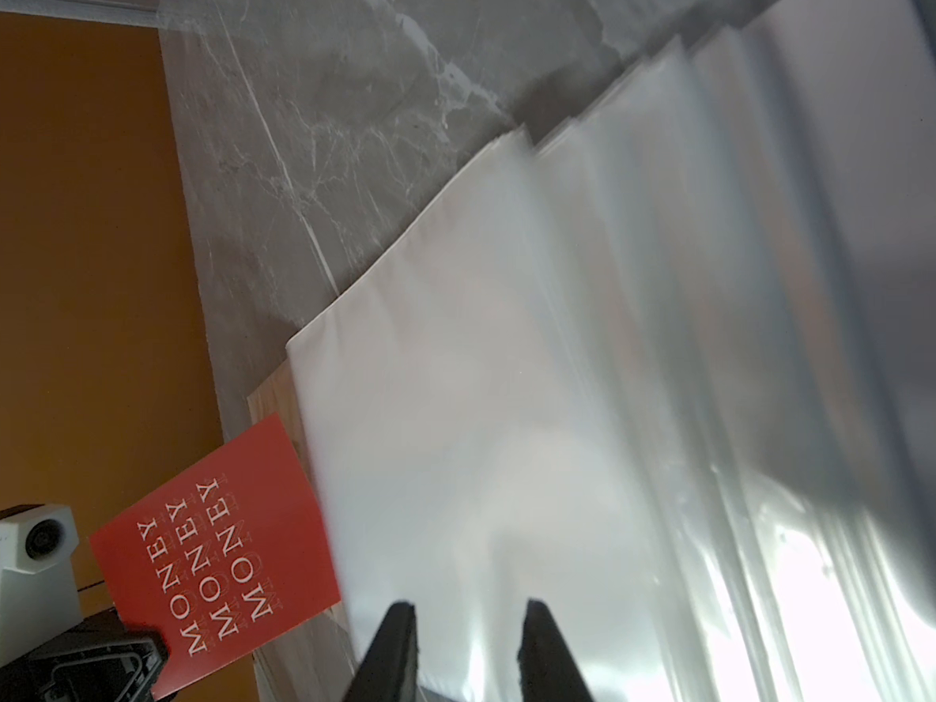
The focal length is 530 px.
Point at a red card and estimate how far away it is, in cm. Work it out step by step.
Location: (215, 560)
Edge pixels: (174, 477), (262, 644)
Span in pixels = √((262 - 174)² + (644 - 477)²) = 189 px
Actual span ≈ 9.2 cm
Distance = focal length × actual span / span in pixels = 530 × 9.2 / 189 = 25.8 cm
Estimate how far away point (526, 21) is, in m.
0.136
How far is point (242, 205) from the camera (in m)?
0.402
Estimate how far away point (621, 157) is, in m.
0.109
